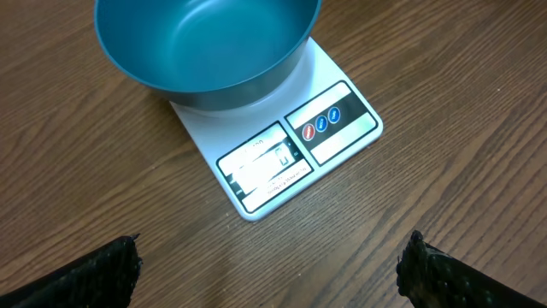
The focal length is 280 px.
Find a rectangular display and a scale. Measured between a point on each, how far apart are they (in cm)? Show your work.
Rectangular display: at (265, 166), depth ≈ 24.3 cm
Scale: at (274, 142), depth ≈ 24.8 cm
Gap in the image plane ≈ 2.3 cm
Depth gap = 24.8 - 24.3 = 0.5 cm
Total distance = √(gap in the image plane² + depth gap²) = √(2.3² + 0.5²) = 2.4 cm
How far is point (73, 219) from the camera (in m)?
0.258
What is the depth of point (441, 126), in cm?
26.3
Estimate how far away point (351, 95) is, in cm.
25.8
